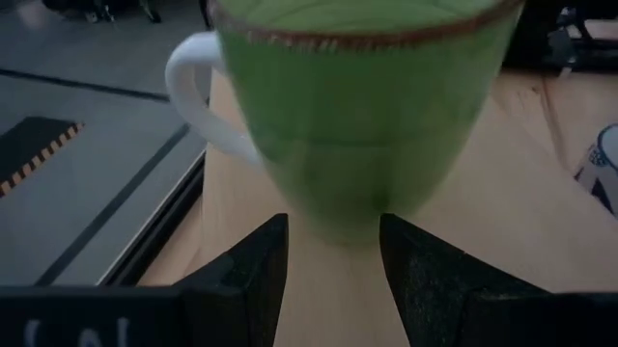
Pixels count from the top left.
Looking at the image, is the handle situated on the gripper's left or right?
left

Compute the up-down displacement of the handle from the gripper's pointing axis in the gripper's frame. Give it in inches.
up 1.0 inches

how far till the fingertips are even with the handle
Give it in inches.
1.6 inches

